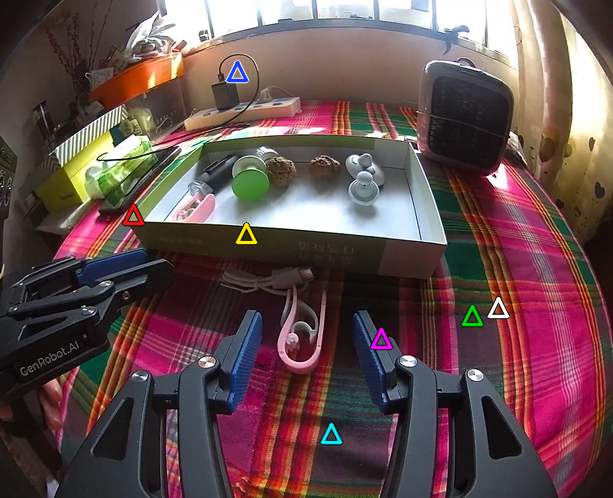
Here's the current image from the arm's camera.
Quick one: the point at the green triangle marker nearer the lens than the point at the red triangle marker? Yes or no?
yes
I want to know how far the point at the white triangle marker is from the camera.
About 12.2 cm.
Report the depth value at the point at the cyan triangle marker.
Looks like 9.2 cm.
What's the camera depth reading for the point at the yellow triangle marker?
About 14.1 cm from the camera.
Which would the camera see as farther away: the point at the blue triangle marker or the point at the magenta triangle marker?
The point at the blue triangle marker is the farther one.
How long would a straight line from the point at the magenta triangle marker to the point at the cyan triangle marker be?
Best guess: 5.6 cm.
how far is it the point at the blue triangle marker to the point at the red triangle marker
Around 52.5 cm, point to point.
